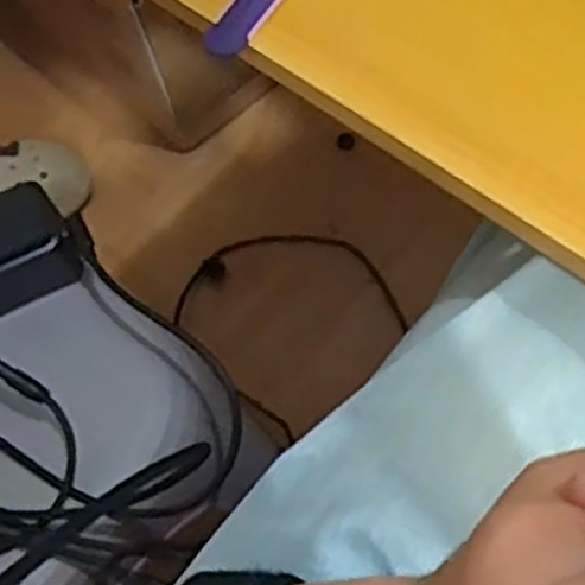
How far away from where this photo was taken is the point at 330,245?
0.920 metres

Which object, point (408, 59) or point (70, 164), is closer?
point (408, 59)

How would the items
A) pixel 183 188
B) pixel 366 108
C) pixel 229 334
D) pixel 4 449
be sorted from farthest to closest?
1. pixel 183 188
2. pixel 229 334
3. pixel 4 449
4. pixel 366 108

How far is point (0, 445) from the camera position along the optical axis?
1.853 ft

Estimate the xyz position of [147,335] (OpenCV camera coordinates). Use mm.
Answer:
(-91, 27, 588)

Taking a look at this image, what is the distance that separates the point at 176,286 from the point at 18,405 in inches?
15.63

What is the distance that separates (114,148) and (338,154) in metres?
0.256

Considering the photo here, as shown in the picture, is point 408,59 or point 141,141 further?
point 141,141

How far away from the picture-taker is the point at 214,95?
97.2cm

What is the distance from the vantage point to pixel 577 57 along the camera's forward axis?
392 millimetres

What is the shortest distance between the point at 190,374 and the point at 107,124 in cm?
52.3

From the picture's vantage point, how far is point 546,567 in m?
0.136

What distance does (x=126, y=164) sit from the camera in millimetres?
1027

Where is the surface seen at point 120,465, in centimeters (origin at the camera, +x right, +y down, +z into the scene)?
(-10.1, 10.2, 55.1)

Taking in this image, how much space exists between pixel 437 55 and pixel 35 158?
26.21 inches

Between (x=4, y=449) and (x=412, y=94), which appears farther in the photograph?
(x=4, y=449)

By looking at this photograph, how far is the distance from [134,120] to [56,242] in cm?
46.6

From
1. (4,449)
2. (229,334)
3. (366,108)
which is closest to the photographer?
(366,108)

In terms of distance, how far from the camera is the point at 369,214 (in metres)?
0.939

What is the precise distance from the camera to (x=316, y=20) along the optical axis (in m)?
0.410

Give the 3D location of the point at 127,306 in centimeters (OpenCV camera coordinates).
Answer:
(-10.5, 0.9, 59.2)

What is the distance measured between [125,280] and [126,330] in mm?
411

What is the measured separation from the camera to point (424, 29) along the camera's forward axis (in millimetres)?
408
